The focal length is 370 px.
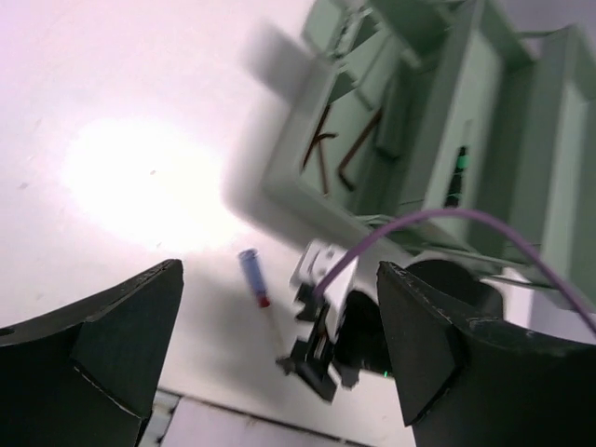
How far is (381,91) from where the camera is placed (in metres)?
0.61

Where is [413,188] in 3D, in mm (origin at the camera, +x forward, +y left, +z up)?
(430, -145, 45)

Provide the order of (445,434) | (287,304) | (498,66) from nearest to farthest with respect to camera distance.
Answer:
1. (445,434)
2. (287,304)
3. (498,66)

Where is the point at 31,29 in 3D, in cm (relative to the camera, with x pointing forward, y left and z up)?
(35.7, 25.6, 19.5)

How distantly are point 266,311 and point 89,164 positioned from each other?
0.26m

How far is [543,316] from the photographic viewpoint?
84.8cm

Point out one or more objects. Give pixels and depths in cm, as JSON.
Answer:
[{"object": "screwdriver", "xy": [251, 272], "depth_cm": 45.2}]

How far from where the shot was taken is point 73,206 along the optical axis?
0.36 metres

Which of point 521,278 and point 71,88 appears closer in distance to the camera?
point 71,88

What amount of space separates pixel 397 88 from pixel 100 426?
0.65 metres

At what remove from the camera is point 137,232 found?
0.39 m

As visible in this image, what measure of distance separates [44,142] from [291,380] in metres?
0.39

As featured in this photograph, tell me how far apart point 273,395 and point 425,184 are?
317 mm

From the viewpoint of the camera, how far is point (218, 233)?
17.37 inches

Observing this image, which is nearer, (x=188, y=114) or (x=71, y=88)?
(x=71, y=88)

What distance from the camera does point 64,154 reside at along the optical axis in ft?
1.19

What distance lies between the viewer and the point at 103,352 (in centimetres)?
8.9

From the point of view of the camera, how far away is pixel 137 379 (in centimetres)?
10.8
